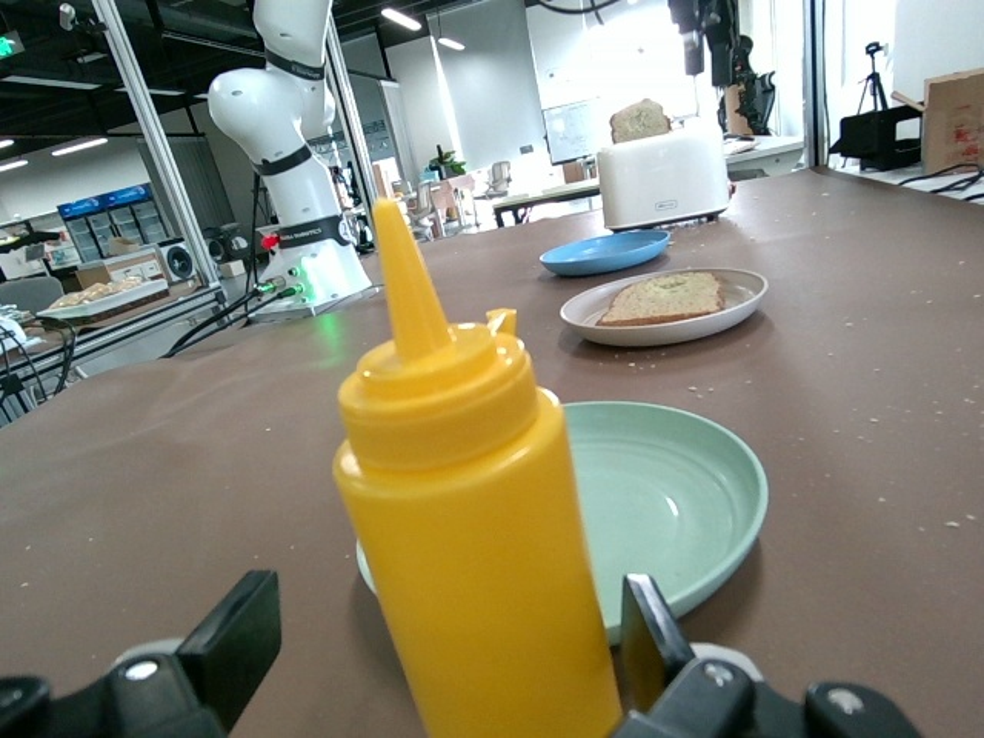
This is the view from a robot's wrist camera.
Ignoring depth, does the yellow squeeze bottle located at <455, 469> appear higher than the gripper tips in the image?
Yes.
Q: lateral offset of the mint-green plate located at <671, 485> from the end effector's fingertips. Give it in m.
0.104 m to the right, roughly.
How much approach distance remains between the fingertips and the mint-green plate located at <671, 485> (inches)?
5.8 in forward.
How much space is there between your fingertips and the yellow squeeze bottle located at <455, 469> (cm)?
About 7.7 cm.
